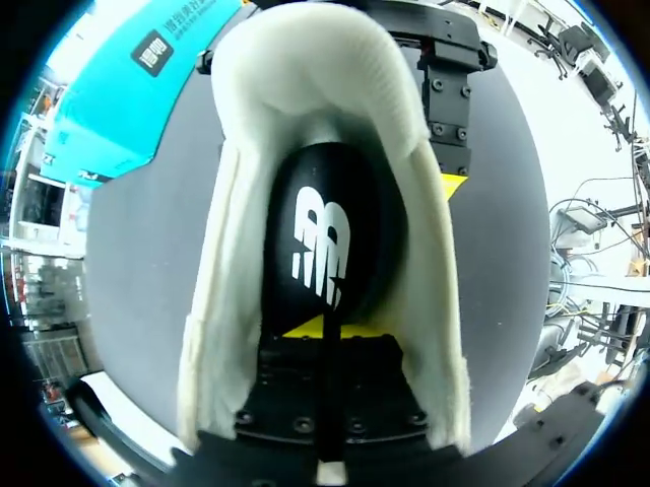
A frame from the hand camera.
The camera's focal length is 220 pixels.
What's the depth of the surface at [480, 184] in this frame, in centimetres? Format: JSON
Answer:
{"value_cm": 12.6}
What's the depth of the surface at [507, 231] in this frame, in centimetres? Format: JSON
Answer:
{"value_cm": 12.0}
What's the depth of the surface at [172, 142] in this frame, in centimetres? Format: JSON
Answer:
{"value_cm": 17.0}
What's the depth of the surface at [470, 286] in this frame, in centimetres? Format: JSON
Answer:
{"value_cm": 12.2}
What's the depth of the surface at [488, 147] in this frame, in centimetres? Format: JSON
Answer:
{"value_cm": 12.6}
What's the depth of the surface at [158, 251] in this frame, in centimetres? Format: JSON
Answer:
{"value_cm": 16.0}
